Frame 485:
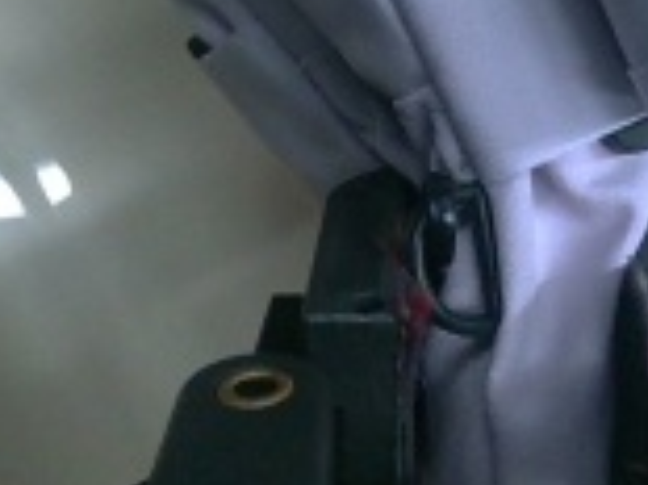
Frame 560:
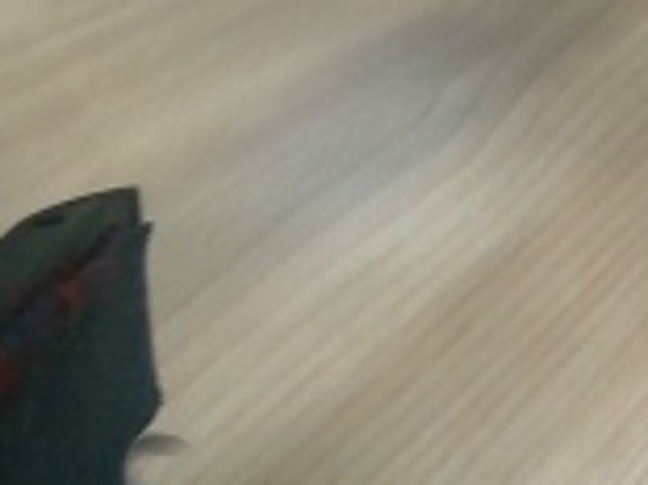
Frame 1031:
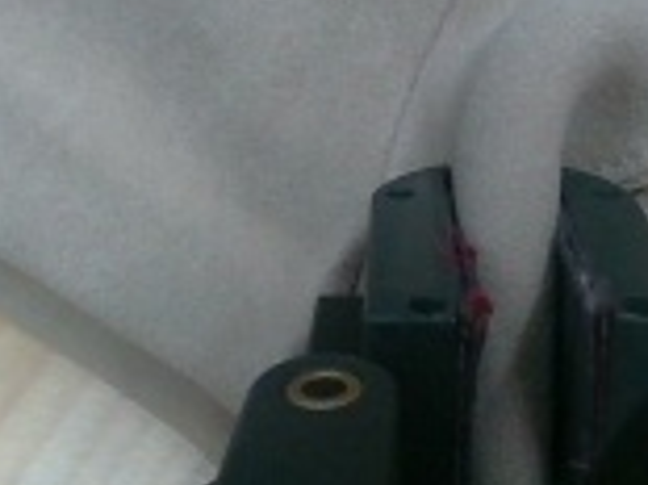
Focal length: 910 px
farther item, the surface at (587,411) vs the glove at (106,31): the glove at (106,31)
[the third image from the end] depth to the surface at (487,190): 8.5 cm
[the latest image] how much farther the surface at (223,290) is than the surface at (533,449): 2.2 cm
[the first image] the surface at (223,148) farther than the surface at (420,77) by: 11.7 cm
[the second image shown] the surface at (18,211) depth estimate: 24.0 cm
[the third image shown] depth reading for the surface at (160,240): 11.2 cm
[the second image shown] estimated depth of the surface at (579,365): 23.4 cm
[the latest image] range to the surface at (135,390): 11.8 cm
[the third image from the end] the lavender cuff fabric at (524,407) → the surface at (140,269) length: 12.2 cm
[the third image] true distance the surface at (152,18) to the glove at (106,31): 0.6 cm
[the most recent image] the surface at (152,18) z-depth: 11.0 cm
